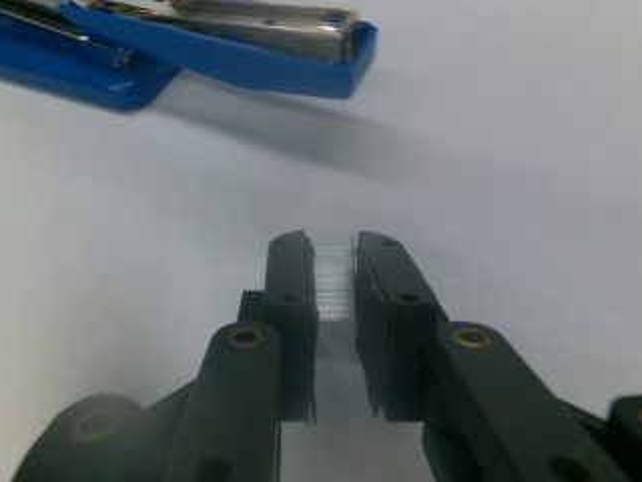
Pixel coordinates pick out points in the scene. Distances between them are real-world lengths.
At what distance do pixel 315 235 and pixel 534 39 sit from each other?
131mm

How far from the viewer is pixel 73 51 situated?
165 millimetres

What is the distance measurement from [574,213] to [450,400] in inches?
4.03

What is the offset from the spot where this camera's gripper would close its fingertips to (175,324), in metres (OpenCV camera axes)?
(-0.042, 0.017, 0.008)

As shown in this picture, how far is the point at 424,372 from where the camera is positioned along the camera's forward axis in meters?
0.075

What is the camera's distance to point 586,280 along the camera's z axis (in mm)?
128

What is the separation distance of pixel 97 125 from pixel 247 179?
0.221ft

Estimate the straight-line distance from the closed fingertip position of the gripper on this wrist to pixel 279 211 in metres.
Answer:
0.035

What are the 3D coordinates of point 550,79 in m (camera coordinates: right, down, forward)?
(0.088, -0.062, 0.172)

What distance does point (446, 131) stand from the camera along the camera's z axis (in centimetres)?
15.9

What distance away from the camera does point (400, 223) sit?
0.454ft

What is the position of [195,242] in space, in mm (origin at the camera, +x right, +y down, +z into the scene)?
(-40, 0, 135)

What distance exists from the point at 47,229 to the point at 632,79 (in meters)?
0.218

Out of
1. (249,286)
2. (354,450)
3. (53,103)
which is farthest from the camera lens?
(53,103)

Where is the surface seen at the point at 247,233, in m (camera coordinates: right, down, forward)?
(-0.023, -0.002, 0.137)

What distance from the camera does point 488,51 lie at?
0.182 m

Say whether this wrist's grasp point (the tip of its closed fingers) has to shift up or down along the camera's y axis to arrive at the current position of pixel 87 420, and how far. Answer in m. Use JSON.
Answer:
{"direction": "down", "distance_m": 0.017}

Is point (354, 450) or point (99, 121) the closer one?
point (354, 450)

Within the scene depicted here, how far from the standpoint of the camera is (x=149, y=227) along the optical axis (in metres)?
0.138

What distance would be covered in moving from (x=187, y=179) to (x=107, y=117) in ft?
0.160

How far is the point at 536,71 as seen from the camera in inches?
6.88

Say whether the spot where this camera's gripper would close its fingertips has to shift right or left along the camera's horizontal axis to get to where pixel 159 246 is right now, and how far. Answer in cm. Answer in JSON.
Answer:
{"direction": "left", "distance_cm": 5.2}

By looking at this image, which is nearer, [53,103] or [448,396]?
[448,396]

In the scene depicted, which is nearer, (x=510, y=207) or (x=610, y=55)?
(x=510, y=207)

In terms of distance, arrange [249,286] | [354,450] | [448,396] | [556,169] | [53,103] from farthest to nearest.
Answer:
[53,103] > [556,169] > [249,286] > [354,450] > [448,396]

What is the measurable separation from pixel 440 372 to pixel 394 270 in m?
0.022

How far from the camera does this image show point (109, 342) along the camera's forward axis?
118mm
